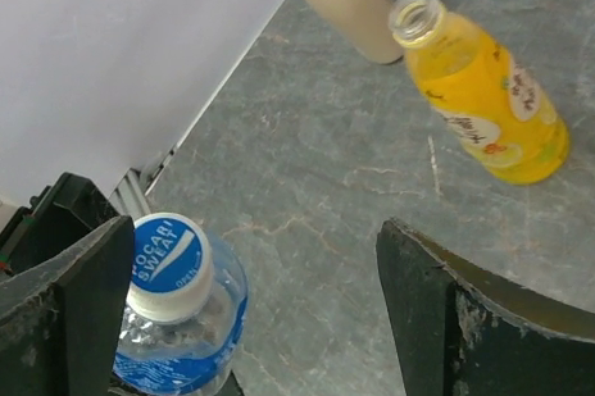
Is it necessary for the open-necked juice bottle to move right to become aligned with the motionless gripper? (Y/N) N
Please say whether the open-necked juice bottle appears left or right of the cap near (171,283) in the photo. right
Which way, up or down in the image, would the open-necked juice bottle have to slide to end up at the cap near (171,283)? down
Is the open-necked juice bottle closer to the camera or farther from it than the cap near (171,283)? farther
